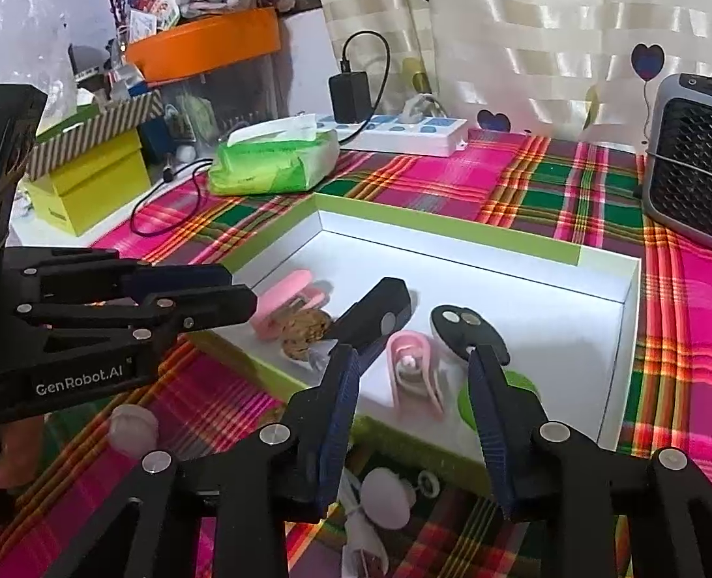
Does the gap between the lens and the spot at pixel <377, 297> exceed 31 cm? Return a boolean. false
